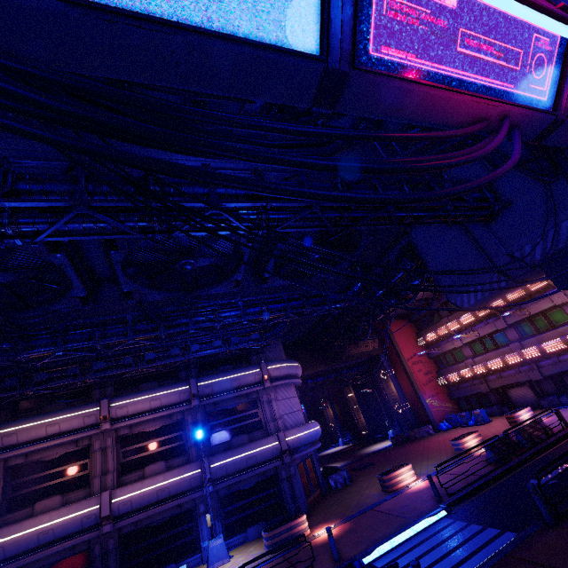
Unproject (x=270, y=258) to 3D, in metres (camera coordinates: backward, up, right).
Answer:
(-12.85, 1.14, -0.62)

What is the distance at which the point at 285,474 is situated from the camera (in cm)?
1788

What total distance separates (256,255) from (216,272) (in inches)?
90.8

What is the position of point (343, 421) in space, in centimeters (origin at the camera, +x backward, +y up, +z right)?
(-4503, -2174, 950)

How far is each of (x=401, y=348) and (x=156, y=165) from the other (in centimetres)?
3548

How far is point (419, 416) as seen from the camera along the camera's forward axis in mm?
31078

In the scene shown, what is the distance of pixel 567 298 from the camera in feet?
70.4

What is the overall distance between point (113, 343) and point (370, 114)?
12.8 metres

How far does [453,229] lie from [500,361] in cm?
1900

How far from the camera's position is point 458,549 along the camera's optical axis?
368 inches

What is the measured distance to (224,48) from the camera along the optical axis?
114 inches

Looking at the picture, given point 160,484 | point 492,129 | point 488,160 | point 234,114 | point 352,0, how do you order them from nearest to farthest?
1. point 352,0
2. point 234,114
3. point 492,129
4. point 488,160
5. point 160,484

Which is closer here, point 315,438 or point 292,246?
point 292,246

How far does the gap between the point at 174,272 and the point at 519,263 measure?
14.0 meters

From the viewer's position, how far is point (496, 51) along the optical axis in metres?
4.41

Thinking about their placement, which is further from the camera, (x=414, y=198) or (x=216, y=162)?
(x=216, y=162)

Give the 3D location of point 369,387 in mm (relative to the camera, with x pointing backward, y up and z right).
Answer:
(-38188, -13903, 11516)

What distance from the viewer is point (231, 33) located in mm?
2916

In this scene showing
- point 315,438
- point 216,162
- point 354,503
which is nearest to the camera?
point 216,162

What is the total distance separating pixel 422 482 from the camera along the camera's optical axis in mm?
16109

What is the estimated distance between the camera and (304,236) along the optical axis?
42.4 ft

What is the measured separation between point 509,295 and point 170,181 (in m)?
28.9

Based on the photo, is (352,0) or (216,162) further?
(216,162)
